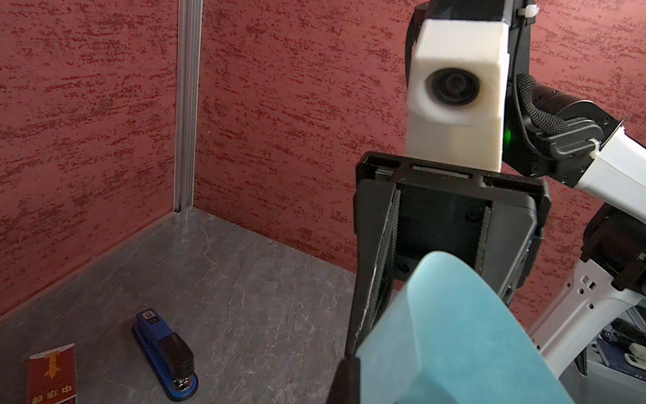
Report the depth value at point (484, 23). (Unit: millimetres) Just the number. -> 110
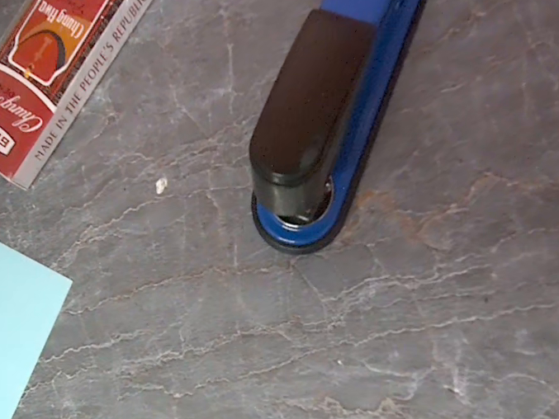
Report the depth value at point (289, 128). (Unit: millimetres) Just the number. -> 200
